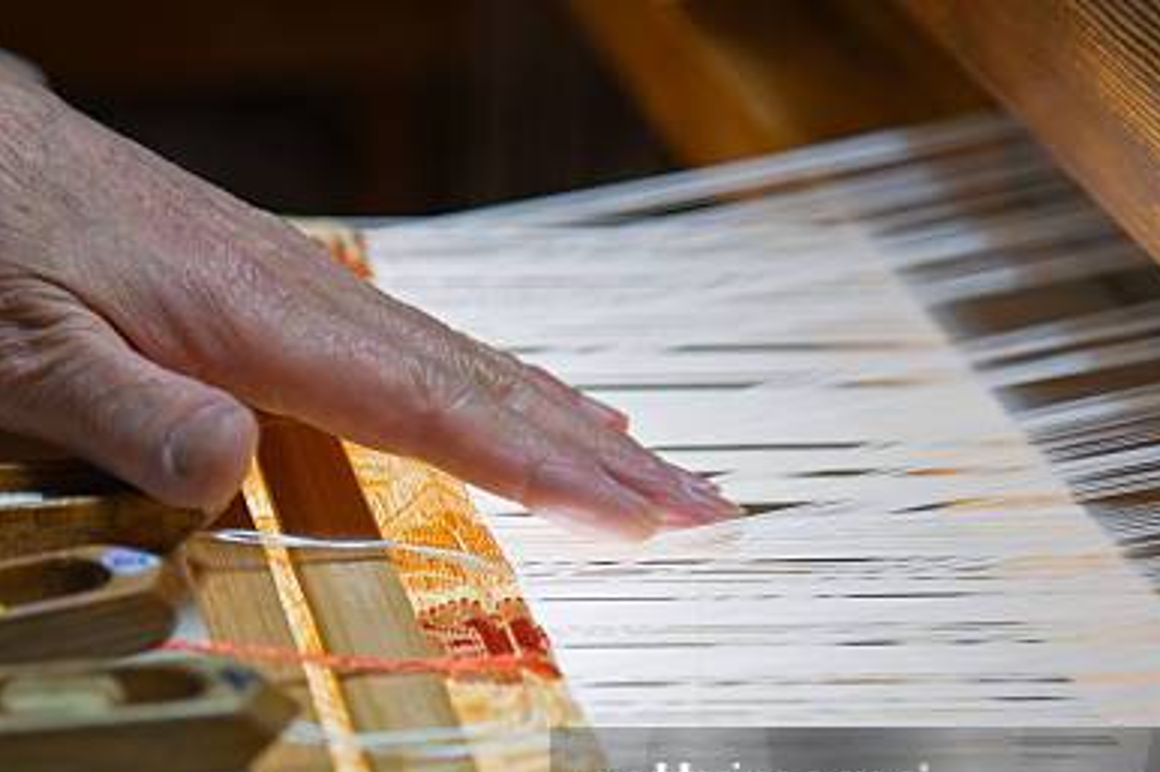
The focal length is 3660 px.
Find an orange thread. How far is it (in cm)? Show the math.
Location: (371, 659)
Endpoints: (163, 644), (551, 668)
Apparent size = √((551 - 163)² + (668 - 644)²) = 389 px
Physical size ≈ 9.7 cm
Distance from the camera = focal length × physical size / apparent size = 3660 × 9.7 / 389 = 91.3 cm
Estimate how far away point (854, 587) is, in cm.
99.0
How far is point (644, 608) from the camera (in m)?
0.965
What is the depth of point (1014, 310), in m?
1.199
